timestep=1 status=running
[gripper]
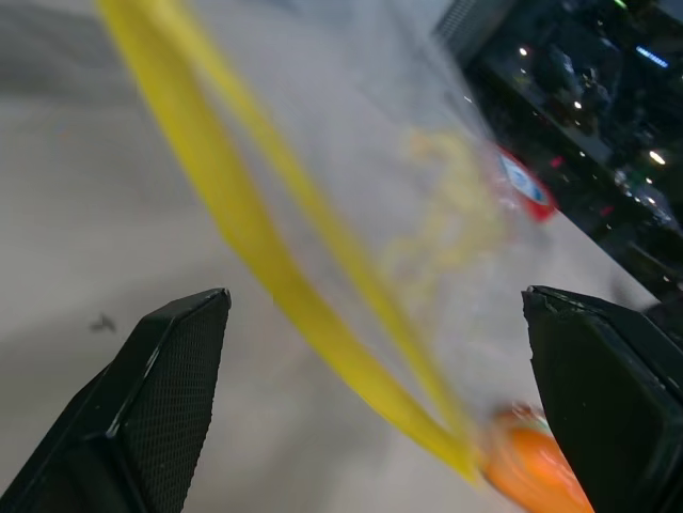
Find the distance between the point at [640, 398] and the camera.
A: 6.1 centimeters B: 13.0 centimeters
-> A
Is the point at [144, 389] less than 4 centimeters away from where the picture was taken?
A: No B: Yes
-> A
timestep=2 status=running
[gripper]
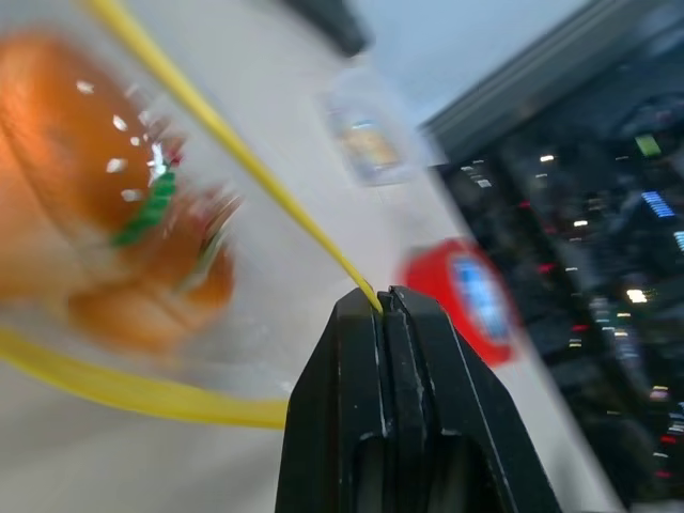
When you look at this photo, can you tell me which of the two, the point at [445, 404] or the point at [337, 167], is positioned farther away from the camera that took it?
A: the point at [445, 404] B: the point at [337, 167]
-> B
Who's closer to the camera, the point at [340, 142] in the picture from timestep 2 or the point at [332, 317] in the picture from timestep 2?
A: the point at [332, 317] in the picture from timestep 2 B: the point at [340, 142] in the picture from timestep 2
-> A
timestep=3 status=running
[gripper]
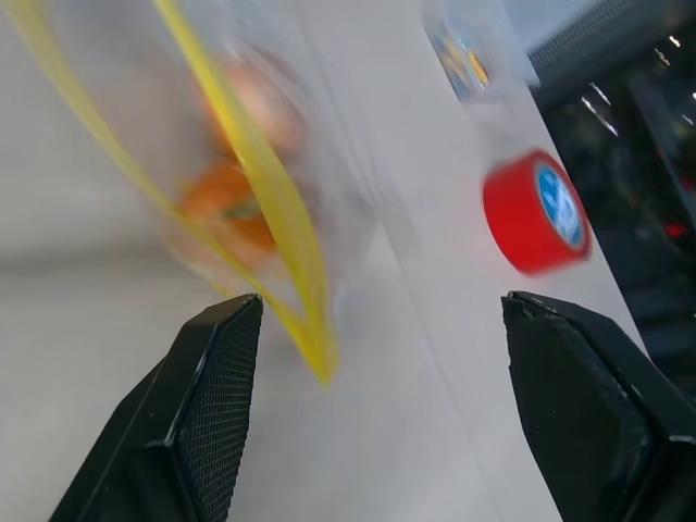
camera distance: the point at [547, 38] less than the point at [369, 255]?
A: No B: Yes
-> A
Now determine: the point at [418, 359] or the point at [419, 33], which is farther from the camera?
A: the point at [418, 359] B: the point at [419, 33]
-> B
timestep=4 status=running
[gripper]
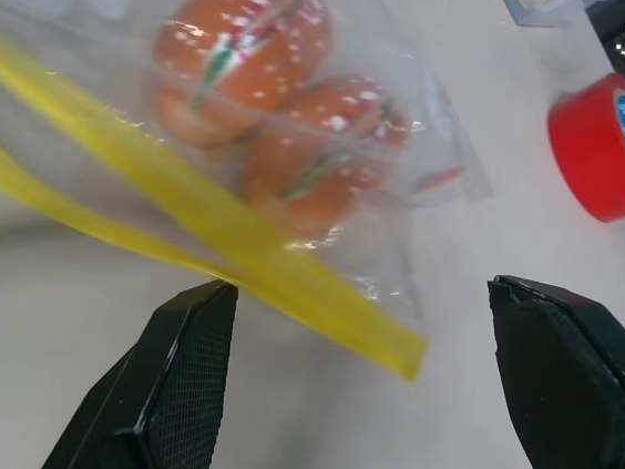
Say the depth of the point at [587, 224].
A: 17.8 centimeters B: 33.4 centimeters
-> B
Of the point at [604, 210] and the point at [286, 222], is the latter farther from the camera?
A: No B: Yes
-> A
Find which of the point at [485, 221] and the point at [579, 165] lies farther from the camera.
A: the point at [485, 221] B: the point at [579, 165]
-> B
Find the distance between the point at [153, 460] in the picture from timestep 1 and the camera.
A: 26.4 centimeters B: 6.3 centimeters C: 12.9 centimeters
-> B
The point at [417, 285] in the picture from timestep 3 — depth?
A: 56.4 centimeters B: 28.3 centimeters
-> B
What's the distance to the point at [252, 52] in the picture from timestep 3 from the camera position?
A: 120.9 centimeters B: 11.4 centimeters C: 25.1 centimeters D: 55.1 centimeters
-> C
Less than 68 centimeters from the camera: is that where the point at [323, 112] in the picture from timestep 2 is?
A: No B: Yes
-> B
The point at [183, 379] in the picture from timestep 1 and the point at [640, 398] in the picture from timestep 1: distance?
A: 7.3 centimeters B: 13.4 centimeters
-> A
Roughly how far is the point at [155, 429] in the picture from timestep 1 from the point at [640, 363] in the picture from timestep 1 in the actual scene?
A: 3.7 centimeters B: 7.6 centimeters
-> B
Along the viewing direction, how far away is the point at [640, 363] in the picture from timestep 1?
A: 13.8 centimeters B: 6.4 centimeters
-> B
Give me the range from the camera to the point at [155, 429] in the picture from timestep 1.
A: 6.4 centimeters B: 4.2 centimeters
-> A
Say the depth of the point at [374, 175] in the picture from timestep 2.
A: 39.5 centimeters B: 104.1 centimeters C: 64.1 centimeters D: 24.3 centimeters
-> A
